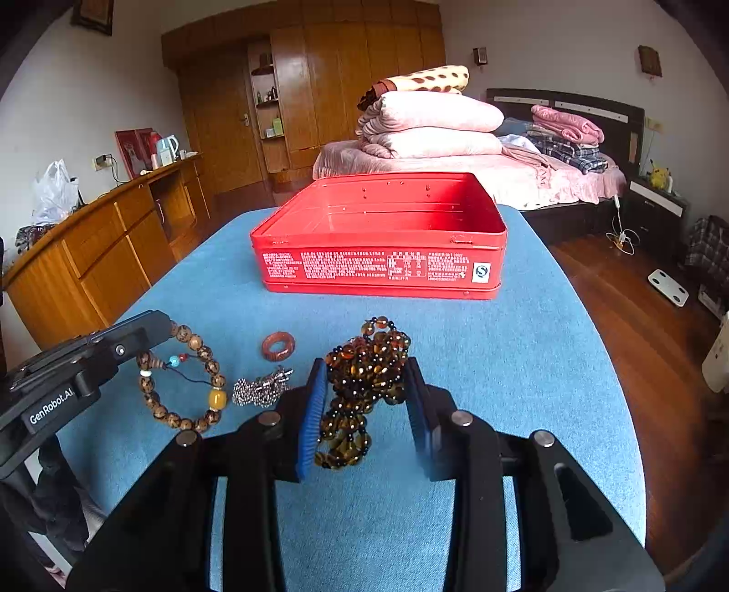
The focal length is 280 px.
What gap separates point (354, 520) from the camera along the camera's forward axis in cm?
11.5

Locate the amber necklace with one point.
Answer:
[365,369]

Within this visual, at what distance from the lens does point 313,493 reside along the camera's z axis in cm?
12.9

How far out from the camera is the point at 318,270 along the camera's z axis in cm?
26.6

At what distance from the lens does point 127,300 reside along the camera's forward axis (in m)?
0.770

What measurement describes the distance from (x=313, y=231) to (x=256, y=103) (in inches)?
138.92

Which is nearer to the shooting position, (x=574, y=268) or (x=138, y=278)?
(x=138, y=278)

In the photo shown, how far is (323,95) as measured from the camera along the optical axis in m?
2.708

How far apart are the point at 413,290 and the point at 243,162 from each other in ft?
13.093

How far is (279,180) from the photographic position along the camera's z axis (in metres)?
3.201

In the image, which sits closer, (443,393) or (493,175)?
(443,393)

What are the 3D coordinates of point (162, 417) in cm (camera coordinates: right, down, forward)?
(-13.0, 7.6, 13.3)

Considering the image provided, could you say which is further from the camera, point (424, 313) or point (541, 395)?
point (424, 313)

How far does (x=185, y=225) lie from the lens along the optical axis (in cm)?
149.0

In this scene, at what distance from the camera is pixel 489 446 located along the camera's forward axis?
6.3 centimetres

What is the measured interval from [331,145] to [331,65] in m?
1.657

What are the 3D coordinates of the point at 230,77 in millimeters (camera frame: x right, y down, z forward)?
(-1798, -2960, 2531)

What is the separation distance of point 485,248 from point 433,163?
3.184 ft

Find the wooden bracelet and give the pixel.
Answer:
(182,378)
